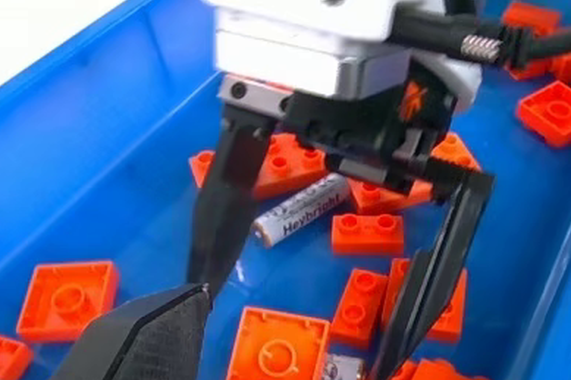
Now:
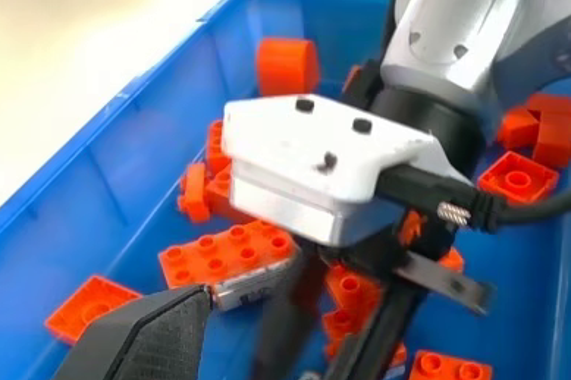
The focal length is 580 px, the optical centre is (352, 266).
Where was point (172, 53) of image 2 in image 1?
out of view
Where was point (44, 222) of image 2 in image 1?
[94, 71]
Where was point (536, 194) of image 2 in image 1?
out of view
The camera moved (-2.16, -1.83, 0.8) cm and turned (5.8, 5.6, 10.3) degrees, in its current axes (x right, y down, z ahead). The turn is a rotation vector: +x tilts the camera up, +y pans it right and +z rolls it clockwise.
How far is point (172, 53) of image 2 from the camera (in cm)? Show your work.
Match in image 1: out of view, so can't triangulate
Depth ≈ 29.0 cm
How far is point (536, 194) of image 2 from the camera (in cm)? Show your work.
Match in image 1: out of view, so can't triangulate
Depth ≈ 26.8 cm
